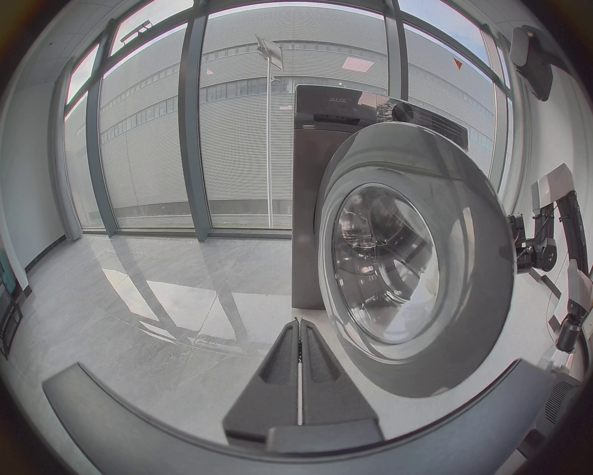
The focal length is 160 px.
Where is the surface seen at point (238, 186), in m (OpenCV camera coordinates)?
(-0.441, -0.391, 1.177)

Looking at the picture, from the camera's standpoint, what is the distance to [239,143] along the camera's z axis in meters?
1.022

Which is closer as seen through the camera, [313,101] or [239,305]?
[313,101]

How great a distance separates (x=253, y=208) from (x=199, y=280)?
0.675 m

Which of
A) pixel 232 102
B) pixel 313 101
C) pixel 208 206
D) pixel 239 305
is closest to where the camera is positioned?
pixel 313 101

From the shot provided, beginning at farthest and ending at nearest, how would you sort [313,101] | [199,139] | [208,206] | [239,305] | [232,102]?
1. [208,206]
2. [199,139]
3. [232,102]
4. [239,305]
5. [313,101]

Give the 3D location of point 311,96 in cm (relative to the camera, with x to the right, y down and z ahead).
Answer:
(4.0, -35.2, 32.0)

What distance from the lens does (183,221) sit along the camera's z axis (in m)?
1.284

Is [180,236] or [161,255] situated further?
[180,236]

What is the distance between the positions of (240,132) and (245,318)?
1.169m

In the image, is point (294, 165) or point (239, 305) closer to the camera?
point (294, 165)

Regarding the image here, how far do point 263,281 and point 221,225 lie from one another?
29.29 inches

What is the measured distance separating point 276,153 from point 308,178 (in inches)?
30.64

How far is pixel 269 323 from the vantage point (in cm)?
64.6

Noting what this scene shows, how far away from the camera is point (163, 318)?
58.7cm

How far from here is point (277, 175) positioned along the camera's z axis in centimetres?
113.3

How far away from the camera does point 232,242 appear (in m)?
1.243

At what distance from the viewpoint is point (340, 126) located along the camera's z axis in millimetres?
355

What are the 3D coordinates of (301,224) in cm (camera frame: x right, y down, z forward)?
(1.7, -4.1, 49.5)

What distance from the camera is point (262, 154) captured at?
1.060 metres

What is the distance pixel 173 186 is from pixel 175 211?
234 mm

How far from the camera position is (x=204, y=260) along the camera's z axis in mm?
1011

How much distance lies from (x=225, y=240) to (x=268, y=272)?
559 mm
